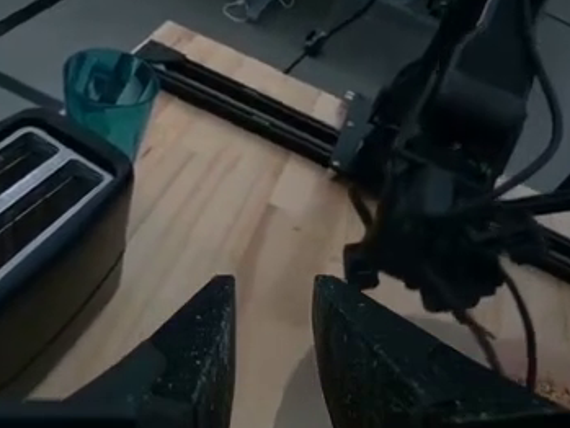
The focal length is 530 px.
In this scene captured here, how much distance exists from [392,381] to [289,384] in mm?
468

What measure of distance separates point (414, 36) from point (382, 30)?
0.761 ft

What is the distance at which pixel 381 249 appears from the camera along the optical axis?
41.9cm

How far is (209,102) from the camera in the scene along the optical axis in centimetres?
76.1

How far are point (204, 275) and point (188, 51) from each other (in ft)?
1.437

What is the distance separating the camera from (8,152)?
388 millimetres

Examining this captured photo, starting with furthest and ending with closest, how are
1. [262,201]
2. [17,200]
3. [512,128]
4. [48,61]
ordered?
[48,61]
[262,201]
[512,128]
[17,200]

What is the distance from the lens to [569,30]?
432.6 centimetres

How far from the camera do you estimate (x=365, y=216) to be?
72.3cm

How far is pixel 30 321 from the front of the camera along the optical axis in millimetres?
359

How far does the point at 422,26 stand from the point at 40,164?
11.354ft

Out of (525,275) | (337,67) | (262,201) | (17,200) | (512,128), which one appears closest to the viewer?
(17,200)

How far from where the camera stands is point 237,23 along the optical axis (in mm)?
2760

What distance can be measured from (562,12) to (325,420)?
475.8cm

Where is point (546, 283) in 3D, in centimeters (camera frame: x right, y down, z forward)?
(35.7, 9.5, 76.2)

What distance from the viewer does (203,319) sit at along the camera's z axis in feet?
0.269

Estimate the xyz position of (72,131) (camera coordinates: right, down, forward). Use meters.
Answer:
(-0.172, -0.067, 0.414)

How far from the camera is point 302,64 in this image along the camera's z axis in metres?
2.697

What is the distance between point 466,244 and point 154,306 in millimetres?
293

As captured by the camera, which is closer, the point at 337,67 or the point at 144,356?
the point at 144,356

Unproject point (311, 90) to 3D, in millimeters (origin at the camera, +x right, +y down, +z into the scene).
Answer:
(41, -204, 884)

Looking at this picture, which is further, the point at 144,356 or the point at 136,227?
the point at 136,227

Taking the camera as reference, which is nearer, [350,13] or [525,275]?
[525,275]
